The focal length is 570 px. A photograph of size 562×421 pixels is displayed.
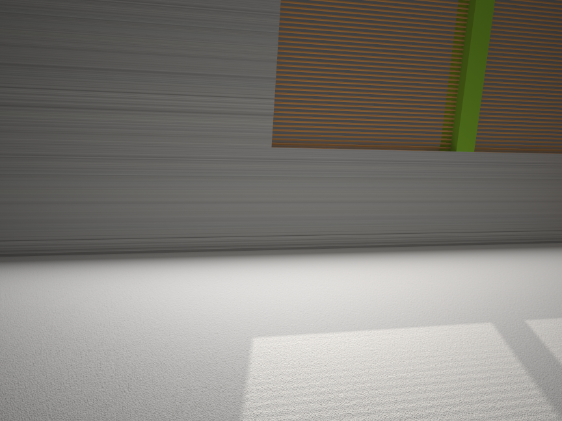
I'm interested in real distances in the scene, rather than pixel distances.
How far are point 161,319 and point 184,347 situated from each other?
0.27m

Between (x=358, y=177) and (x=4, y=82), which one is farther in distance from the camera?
(x=358, y=177)

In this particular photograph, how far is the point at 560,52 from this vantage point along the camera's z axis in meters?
3.87

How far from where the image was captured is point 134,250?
348cm

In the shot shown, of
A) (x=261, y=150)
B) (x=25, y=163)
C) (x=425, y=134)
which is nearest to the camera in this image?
(x=25, y=163)

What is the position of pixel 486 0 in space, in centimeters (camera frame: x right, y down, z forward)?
(131, -133, 356)

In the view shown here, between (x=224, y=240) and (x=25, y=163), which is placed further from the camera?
(x=224, y=240)

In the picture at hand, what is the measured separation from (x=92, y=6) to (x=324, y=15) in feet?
4.38

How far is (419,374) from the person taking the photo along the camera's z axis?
7.90 ft

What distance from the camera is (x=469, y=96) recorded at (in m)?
3.72

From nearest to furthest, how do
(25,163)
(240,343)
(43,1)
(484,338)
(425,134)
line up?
(240,343) < (484,338) < (43,1) < (25,163) < (425,134)

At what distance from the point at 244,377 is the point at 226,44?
1879mm

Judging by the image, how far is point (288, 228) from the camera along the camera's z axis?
368cm

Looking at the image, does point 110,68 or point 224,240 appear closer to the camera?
point 110,68

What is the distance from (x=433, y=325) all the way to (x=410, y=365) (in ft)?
1.41

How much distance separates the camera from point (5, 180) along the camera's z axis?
10.5 ft

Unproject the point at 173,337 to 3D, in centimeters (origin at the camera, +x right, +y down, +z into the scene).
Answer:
(-47, 55, 257)

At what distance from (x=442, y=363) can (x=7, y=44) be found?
267 centimetres

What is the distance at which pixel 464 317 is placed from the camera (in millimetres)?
2946

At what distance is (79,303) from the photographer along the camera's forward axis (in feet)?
9.26

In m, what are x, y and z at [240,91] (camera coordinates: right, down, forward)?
(-0.24, -0.70, 3.36)

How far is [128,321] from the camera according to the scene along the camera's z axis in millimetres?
2679

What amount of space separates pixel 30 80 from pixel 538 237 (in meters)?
3.52
